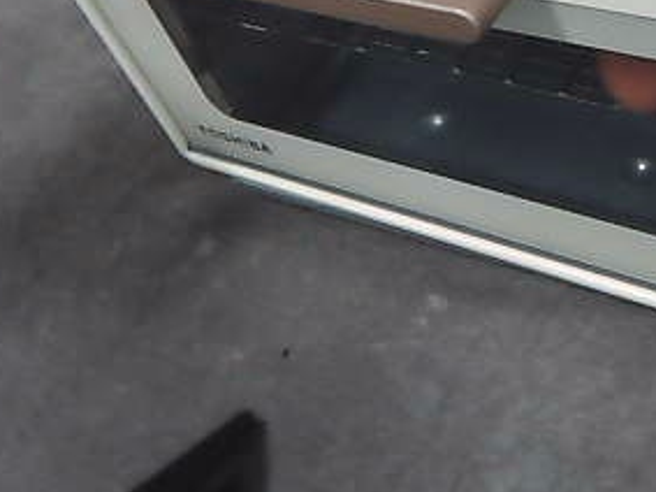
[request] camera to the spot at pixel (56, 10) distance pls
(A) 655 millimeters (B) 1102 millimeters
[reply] A
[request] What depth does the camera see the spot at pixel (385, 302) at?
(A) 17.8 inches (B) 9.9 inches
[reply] A
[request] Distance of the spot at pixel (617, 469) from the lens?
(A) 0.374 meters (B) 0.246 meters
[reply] A
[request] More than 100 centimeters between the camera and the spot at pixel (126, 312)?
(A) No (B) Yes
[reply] A
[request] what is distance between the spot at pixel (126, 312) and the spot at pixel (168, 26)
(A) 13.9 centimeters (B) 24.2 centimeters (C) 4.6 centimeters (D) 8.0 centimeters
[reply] A
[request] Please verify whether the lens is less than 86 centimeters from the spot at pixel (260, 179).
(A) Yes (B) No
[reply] A
